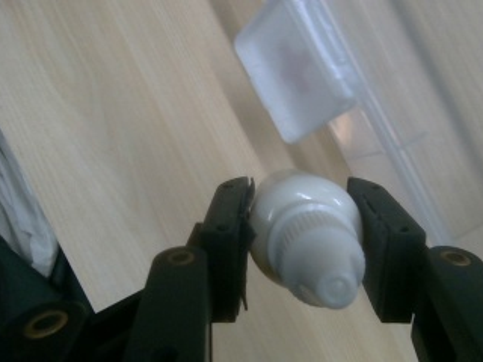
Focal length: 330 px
Quick check: the white bottle near x=308, y=255 wider than 6 centimetres? Yes or no?
no
